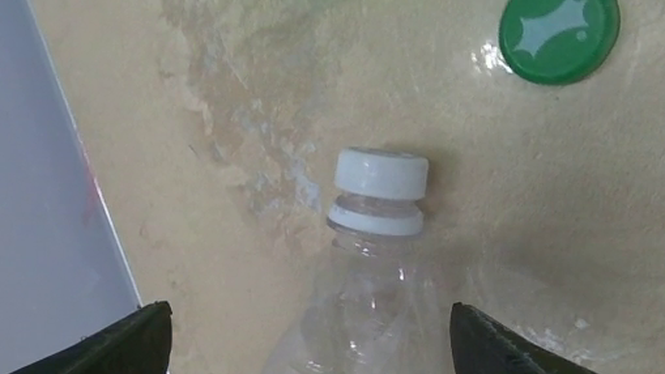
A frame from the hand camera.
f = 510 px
[request] Let's figure out how wide the white cap near (x=374, y=173) is. Answer in centimetres. Answer in JSON.
[reply] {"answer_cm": 1.5}
[request] What distance separates the green bottle cap near (x=559, y=22) from the camera? Answer in centimetres. Answer in JSON.
[reply] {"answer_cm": 13.0}
[request] How much length does the white cap near (x=374, y=173) have? Answer in centimetres. Answer in JSON.
[reply] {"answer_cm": 2.8}
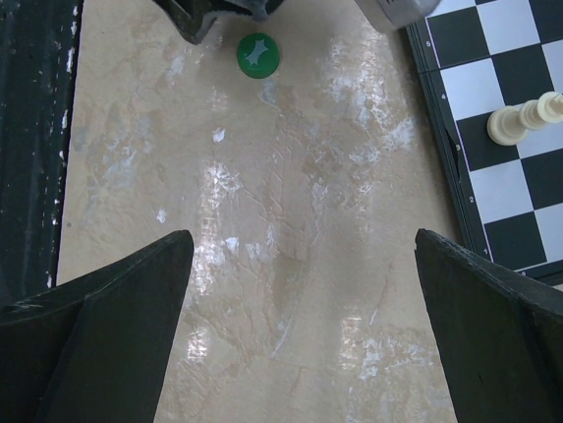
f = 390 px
[request] Let's figure out how wide the green bottle cap near (x=257, y=51) is. Answer in centimetres. Answer in JSON.
[reply] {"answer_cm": 2.9}
[request] What distance separates the chessboard near (x=520, y=30) from the camera? Answer in centimetres. Answer in JSON.
[reply] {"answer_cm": 25.8}
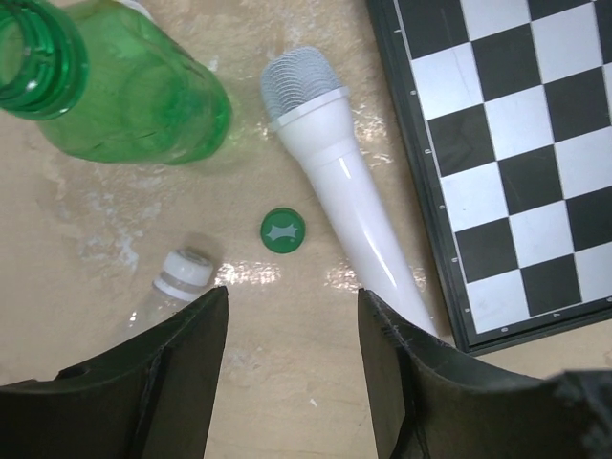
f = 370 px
[request] What distance separates the green bottle cap near (x=283, y=227) from the camera? Answer in centimetres. Answer in JSON.
[reply] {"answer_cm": 24.2}
